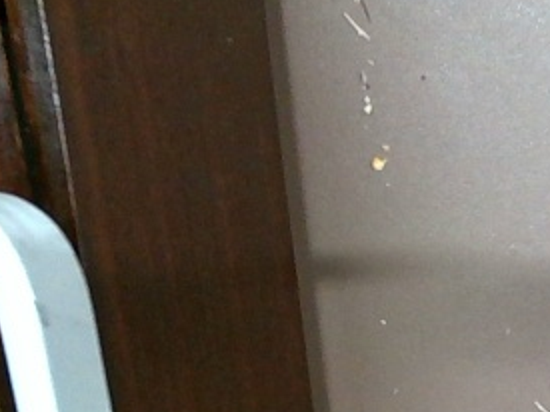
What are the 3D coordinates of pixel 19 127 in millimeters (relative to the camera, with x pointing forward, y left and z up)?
(170, 52, 16)

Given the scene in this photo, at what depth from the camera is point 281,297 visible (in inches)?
9.90

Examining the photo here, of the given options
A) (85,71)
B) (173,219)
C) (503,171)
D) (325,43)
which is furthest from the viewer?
(325,43)

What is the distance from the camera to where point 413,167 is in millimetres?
250

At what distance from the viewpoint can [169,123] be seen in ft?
0.668

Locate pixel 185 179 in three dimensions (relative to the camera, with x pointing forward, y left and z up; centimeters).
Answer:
(20.8, 2.3, 0.7)

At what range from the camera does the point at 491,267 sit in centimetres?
24.2

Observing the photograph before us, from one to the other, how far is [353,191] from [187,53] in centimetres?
7.5

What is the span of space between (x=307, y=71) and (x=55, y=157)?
11.4cm

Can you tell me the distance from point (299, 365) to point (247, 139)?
0.252 feet

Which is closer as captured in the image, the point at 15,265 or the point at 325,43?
the point at 15,265

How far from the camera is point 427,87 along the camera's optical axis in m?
0.245

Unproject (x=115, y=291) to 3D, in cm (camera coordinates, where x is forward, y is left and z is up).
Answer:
(17.8, 3.5, -1.9)

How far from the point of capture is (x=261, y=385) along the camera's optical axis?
0.767ft

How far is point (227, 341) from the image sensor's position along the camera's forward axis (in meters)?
0.218

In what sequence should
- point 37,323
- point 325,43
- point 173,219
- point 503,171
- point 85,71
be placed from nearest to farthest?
point 37,323
point 85,71
point 173,219
point 503,171
point 325,43

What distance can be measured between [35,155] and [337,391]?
144mm

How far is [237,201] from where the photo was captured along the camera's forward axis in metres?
0.232

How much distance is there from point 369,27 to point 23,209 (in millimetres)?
149

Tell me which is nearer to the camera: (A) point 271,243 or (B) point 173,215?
(B) point 173,215

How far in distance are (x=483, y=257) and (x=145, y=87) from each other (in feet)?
0.382

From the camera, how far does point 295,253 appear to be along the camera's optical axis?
27.3 centimetres
